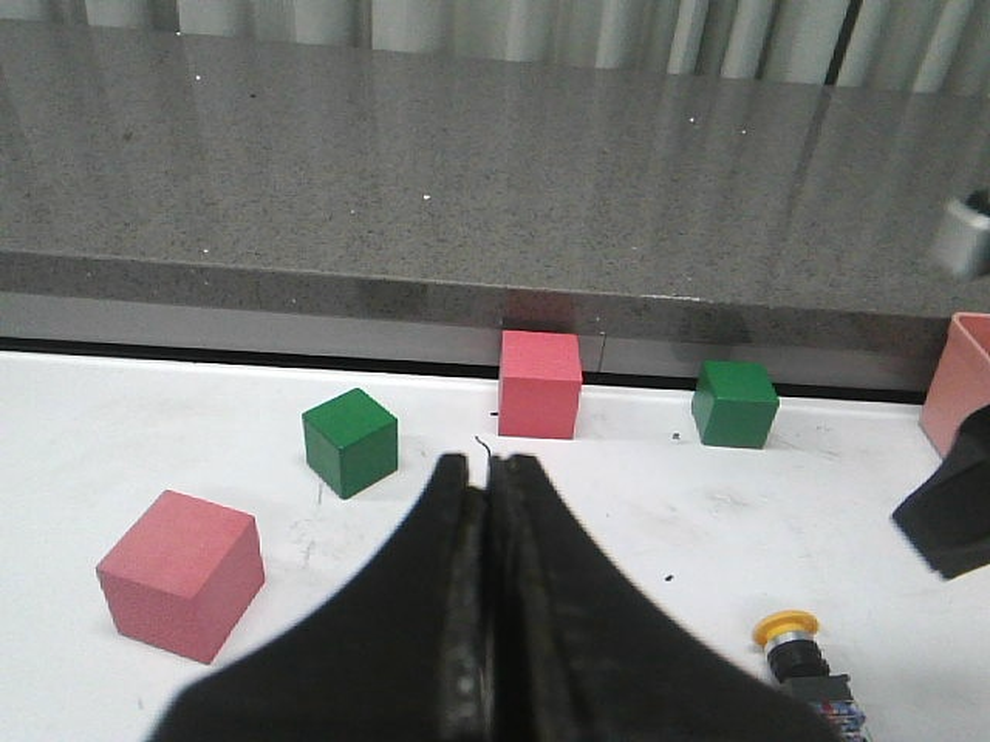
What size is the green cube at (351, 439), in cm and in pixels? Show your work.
True size ≈ 7.0 cm
Opposite edges: (310, 464), (393, 416)
Apparent size = sqrt((393 - 310)^2 + (464 - 416)^2) = 96 px
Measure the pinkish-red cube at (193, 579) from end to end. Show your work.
True size ≈ 7.8 cm
Opposite edges: (126, 534), (242, 611)
Apparent size = sqrt((242 - 126)^2 + (611 - 534)^2) = 139 px
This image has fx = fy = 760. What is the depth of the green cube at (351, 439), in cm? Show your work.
Distance = focal length * true size / apparent size = 760 * 7.0 / 96 = 55.4 cm
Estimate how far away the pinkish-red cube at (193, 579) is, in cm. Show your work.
Distance = focal length * true size / apparent size = 760 * 7.8 / 139 = 42.6 cm
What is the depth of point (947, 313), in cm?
60.7
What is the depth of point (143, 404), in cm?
59.5
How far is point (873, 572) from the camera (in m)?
0.510
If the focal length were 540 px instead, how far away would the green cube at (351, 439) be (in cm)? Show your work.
Distance = focal length * true size / apparent size = 540 * 7.0 / 96 = 39.4 cm
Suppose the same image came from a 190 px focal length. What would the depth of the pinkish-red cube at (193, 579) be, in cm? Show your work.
Distance = focal length * true size / apparent size = 190 * 7.8 / 139 = 10.7 cm
